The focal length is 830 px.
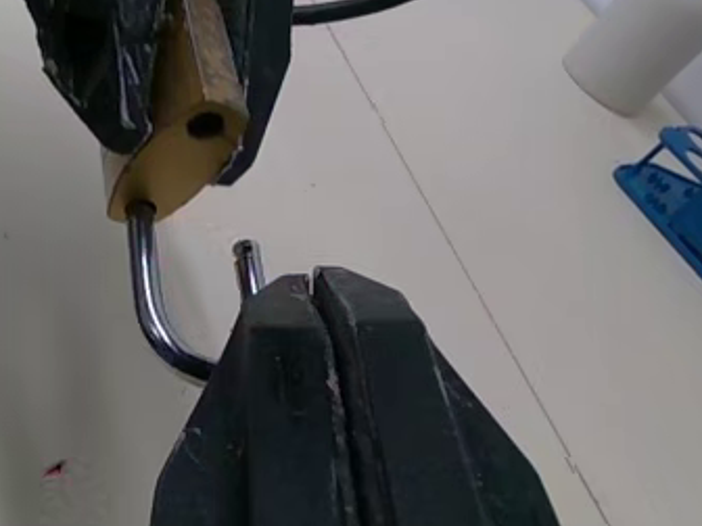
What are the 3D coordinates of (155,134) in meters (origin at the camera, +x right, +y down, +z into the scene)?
(-0.025, -0.017, 0.102)

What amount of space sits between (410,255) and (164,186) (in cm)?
29.5

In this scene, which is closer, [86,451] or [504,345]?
[86,451]

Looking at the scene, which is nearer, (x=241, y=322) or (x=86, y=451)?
(x=241, y=322)

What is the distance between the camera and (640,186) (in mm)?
610

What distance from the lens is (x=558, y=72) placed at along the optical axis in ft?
2.267

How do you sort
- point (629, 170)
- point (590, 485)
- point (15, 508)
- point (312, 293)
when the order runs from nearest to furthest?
point (312, 293) → point (15, 508) → point (590, 485) → point (629, 170)

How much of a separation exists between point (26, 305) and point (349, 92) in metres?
0.264

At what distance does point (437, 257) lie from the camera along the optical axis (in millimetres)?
413

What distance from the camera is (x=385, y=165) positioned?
0.441 metres

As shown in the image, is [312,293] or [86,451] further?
[86,451]

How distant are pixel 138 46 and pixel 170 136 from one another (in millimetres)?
12

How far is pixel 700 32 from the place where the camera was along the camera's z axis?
2.132 feet

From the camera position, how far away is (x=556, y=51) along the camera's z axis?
0.722 metres

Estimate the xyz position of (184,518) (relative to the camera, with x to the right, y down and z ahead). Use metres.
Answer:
(-0.013, 0.020, 0.063)

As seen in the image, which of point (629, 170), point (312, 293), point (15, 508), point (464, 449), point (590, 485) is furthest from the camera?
point (629, 170)

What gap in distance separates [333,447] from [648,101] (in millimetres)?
686

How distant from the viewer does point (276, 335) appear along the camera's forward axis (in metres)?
0.076

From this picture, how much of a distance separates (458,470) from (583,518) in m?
0.317

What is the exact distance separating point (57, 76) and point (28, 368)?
161mm

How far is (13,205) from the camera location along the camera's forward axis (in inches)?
10.90

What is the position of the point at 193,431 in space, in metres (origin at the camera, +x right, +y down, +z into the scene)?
(-0.014, 0.015, 0.072)

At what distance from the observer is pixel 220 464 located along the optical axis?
6.9cm
